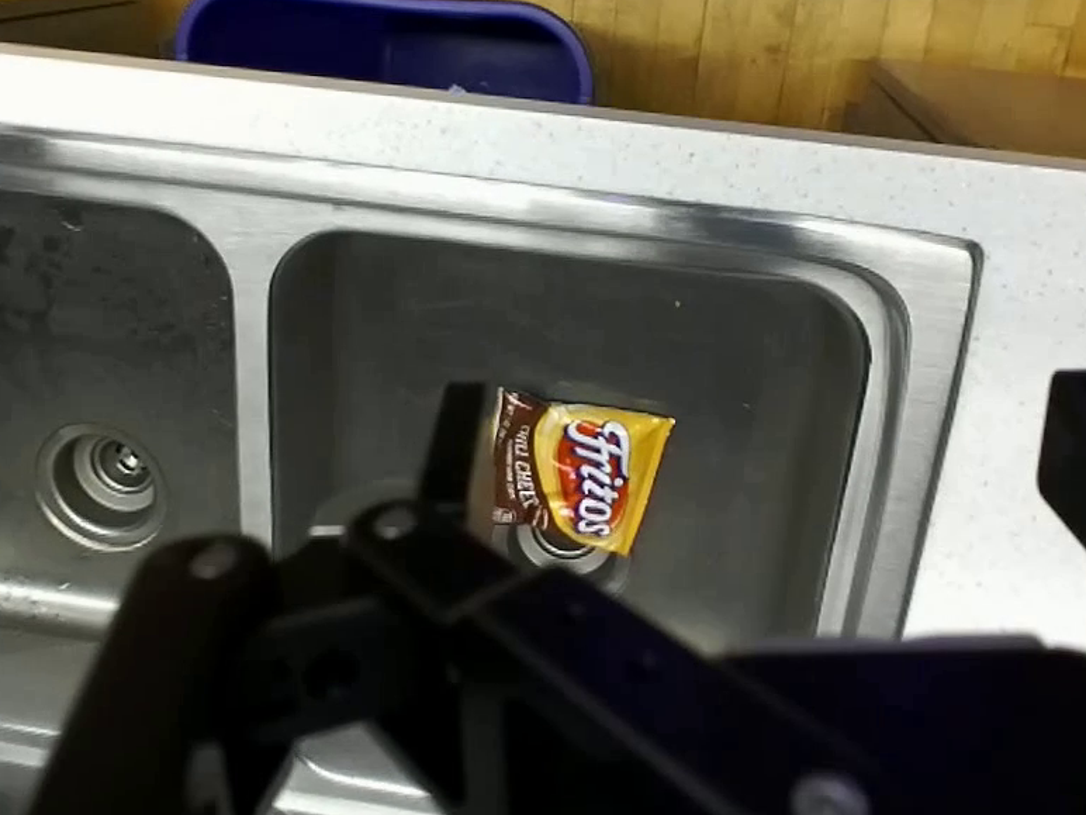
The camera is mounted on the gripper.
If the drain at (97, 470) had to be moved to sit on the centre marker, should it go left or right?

right

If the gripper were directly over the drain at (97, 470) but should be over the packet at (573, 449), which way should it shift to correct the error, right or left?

right

